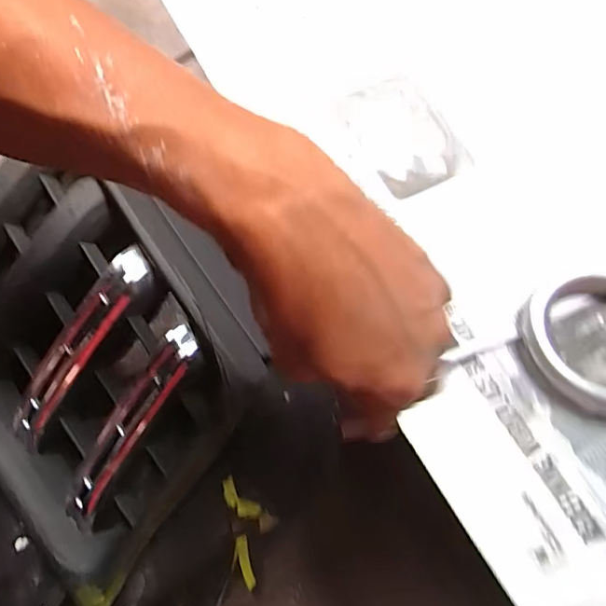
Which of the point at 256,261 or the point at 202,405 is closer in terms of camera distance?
the point at 256,261

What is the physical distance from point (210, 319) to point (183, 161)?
0.16 metres

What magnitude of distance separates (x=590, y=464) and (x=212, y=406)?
24.8 cm

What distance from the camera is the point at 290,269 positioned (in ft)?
0.64

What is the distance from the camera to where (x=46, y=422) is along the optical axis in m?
0.32

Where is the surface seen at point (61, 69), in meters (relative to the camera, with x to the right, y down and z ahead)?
(-0.087, -0.084, 0.190)

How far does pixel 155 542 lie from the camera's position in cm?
31.0

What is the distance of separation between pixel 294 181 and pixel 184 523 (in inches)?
9.15

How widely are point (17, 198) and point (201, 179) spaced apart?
23.6 centimetres

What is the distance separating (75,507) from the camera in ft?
0.99

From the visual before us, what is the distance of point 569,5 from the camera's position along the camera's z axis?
59.4cm

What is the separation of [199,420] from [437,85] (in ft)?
1.50

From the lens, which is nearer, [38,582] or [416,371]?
[416,371]

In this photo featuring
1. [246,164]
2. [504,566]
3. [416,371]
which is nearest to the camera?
[246,164]

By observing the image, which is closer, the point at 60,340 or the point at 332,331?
the point at 332,331

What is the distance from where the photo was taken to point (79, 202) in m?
0.35

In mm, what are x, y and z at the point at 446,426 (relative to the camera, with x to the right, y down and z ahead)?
(95, 84, 363)

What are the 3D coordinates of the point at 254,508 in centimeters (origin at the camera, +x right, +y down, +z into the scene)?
(-3.3, 13.9, 34.8)

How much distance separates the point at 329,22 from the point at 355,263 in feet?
1.46

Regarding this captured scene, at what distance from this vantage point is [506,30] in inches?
23.31

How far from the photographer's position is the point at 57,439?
32.4 cm

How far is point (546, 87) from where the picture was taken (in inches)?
24.32

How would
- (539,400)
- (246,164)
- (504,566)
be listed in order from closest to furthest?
(246,164) → (504,566) → (539,400)
